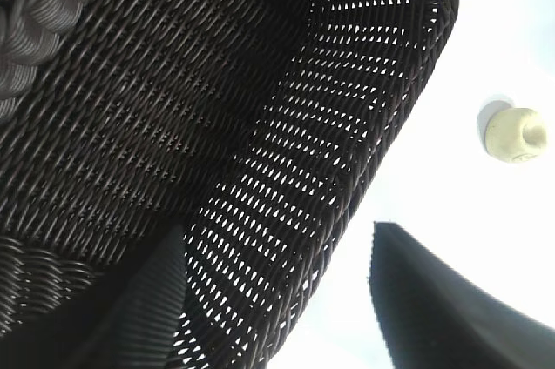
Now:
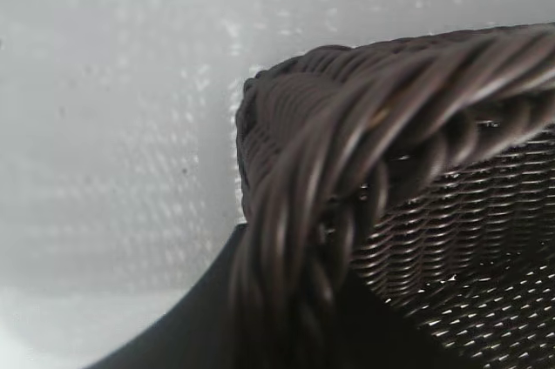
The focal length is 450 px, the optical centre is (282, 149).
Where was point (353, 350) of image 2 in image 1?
on the gripper
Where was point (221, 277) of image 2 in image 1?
on the gripper
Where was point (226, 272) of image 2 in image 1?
on the gripper
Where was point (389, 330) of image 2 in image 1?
on the gripper
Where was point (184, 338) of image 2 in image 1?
on the gripper
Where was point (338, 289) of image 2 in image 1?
on the gripper
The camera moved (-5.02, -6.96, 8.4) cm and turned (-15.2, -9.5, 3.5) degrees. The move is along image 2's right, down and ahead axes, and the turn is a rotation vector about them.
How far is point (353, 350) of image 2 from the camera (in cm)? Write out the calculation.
Match in image 1: it moves with the camera, so can't triangulate
Depth: about 6.6 cm
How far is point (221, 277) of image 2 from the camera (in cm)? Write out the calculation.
Match in image 1: it moves with the camera, so can't triangulate
Depth: about 8.8 cm
